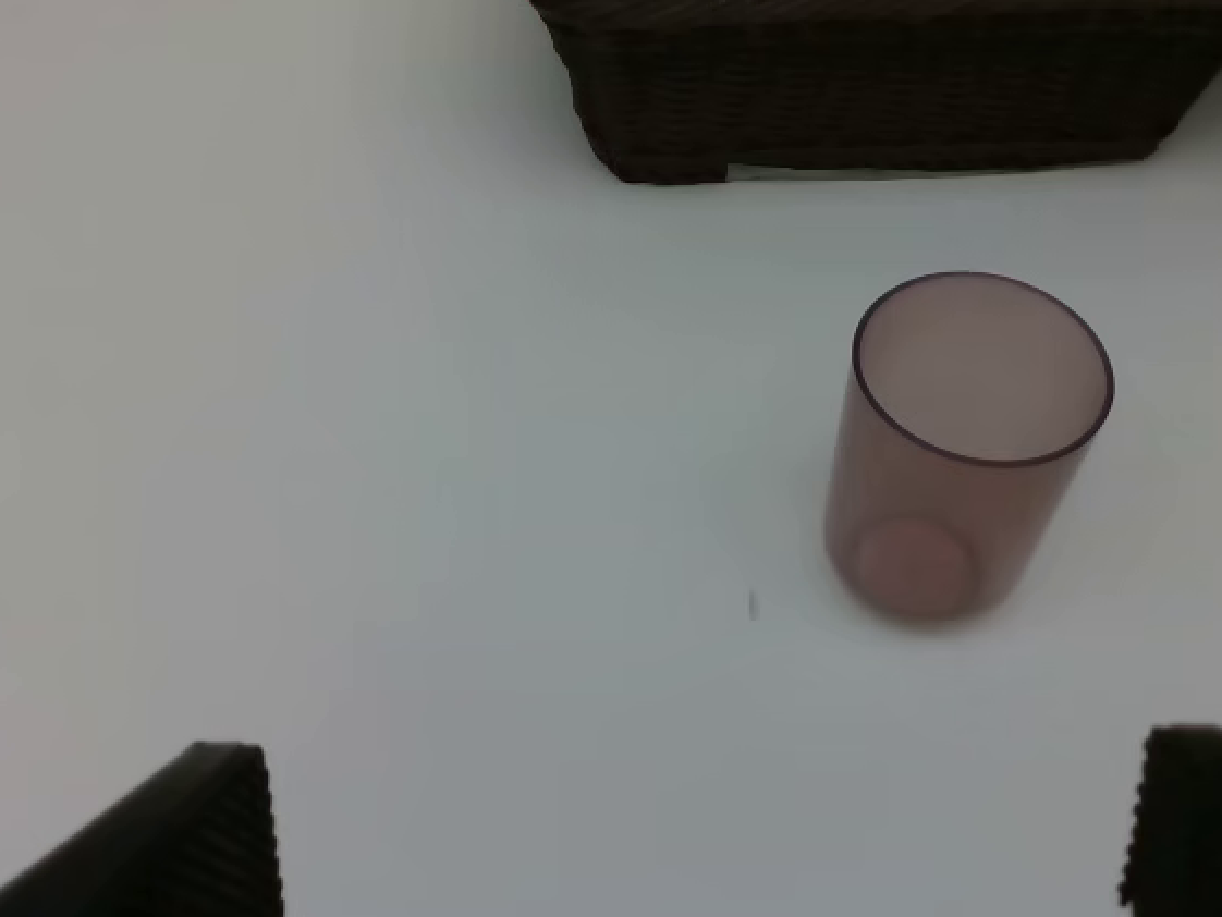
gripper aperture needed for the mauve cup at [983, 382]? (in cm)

around 6.3 centimeters

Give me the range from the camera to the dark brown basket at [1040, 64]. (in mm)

around 489 millimeters

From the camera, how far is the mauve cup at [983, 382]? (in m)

around 0.388 meters

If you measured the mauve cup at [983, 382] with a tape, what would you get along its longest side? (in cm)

around 10.3 centimeters

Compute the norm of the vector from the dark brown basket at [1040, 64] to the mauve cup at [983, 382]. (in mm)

around 164 millimeters

